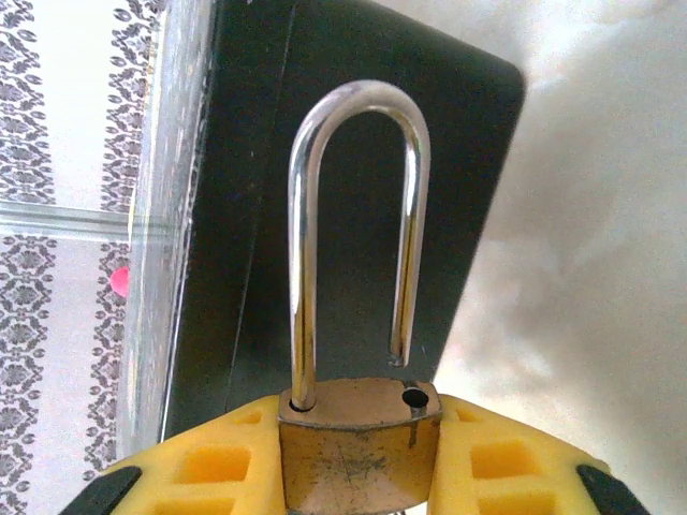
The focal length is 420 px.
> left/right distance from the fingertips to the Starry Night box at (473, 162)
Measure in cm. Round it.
I'd say 4 cm right.
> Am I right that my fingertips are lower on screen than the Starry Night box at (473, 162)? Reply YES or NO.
YES.
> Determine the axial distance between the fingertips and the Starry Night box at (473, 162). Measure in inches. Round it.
About 2 in, forward only.
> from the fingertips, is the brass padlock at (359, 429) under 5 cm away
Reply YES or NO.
YES.
